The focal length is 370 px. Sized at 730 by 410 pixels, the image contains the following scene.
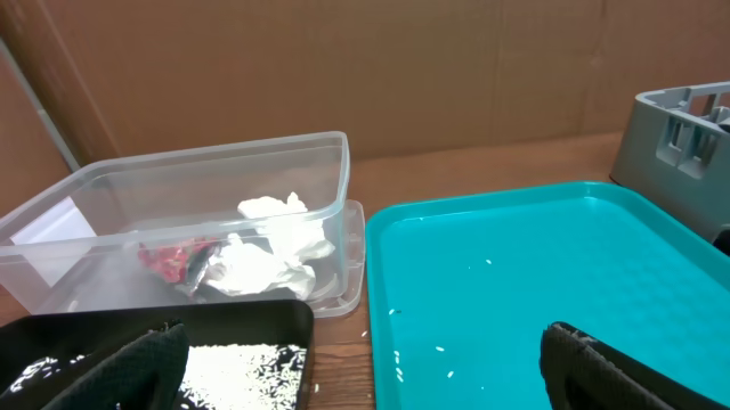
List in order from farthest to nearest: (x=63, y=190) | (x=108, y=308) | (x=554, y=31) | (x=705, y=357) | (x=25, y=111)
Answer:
(x=25, y=111)
(x=554, y=31)
(x=63, y=190)
(x=108, y=308)
(x=705, y=357)

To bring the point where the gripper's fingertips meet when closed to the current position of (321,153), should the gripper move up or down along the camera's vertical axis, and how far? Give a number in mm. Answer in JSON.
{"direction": "up", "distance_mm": 95}

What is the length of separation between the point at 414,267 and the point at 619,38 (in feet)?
1.514

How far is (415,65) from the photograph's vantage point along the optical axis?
54.5cm

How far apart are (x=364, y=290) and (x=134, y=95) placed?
521 mm

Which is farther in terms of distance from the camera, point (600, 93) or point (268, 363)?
point (600, 93)

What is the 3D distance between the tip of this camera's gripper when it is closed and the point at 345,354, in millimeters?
213

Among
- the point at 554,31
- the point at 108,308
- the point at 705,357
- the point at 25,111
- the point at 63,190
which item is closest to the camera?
the point at 705,357

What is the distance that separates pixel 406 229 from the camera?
1.382 feet

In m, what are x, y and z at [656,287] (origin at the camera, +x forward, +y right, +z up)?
(0.303, 0.240, -0.067)

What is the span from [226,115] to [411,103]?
300mm

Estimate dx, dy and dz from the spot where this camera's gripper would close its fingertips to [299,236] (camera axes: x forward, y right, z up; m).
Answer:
(0.191, -0.051, 0.011)

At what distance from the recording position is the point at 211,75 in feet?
1.868

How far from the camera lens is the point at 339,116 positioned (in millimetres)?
592

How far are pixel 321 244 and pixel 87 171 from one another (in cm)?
32.5

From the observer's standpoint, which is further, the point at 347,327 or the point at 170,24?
the point at 170,24

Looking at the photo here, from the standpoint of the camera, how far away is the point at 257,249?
0.974 ft

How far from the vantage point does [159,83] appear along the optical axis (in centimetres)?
58.3

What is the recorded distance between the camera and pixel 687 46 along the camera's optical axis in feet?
1.729

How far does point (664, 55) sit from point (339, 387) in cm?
63.3

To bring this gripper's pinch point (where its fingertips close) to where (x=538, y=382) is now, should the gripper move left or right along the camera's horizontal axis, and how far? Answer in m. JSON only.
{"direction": "right", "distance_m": 0.117}

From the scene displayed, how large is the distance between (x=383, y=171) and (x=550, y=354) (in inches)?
19.09

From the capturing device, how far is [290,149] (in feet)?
1.412

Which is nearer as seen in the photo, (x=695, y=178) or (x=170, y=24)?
(x=695, y=178)

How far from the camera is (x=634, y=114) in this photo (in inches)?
16.58

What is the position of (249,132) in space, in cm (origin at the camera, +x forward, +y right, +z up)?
(61.7, -19.5, 12.3)

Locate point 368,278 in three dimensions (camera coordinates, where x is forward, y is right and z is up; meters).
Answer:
(0.340, 0.002, -0.066)
